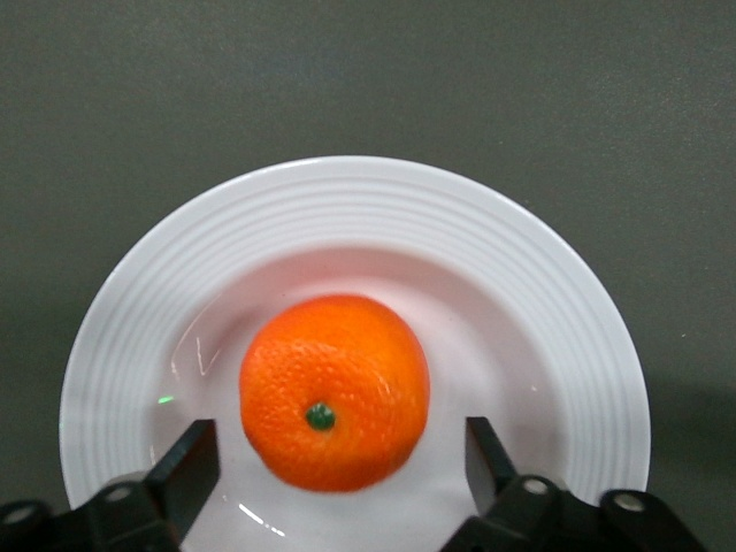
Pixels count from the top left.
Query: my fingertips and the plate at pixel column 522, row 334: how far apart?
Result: Looks like 80 millimeters.
